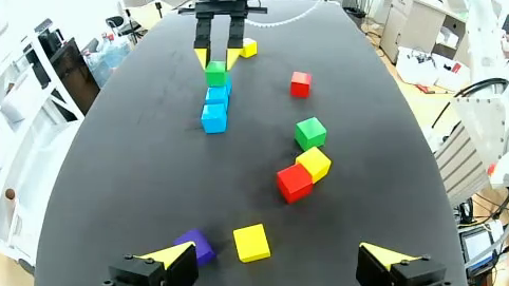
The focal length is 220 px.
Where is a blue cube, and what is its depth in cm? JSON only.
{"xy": [213, 118], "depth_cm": 29.5}
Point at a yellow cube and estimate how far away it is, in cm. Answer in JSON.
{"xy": [250, 239], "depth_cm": 21.1}
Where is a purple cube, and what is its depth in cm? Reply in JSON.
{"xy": [204, 250], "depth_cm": 20.3}
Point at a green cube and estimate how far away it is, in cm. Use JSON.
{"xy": [309, 131], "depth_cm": 28.2}
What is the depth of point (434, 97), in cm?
157.8
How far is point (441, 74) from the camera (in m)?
1.517
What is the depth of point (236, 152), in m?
0.300
